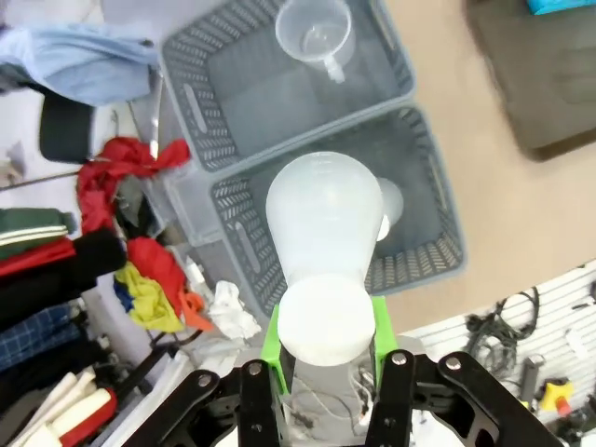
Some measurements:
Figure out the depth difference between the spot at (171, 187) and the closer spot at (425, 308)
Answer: about 40.3 in
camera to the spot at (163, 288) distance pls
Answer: about 58.8 in
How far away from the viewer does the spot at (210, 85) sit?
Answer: about 20.7 in
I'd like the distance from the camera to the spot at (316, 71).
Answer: about 19.2 in
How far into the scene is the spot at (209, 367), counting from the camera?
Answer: about 69.3 in
